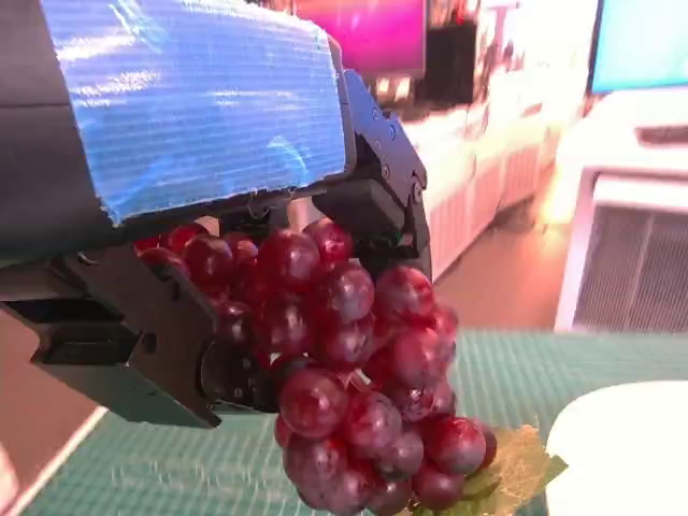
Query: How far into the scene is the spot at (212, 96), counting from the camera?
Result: about 2.3 in
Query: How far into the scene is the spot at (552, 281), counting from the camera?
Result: about 70.9 in
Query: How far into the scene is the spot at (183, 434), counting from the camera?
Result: about 12.0 in
